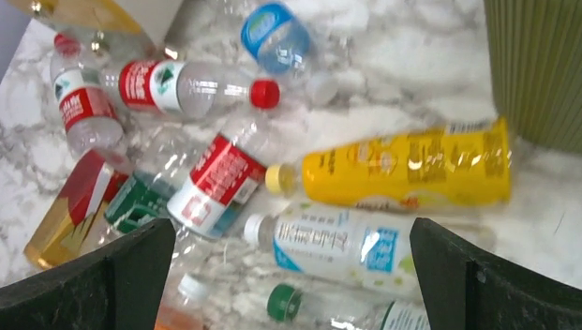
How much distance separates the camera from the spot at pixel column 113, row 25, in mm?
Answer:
447 mm
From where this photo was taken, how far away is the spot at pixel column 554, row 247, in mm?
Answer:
307 mm
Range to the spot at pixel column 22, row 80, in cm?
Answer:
67.7 cm
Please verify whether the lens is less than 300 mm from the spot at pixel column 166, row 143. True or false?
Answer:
false
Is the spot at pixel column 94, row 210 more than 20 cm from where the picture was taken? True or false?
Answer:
true
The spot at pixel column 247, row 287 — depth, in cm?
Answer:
40.3 cm
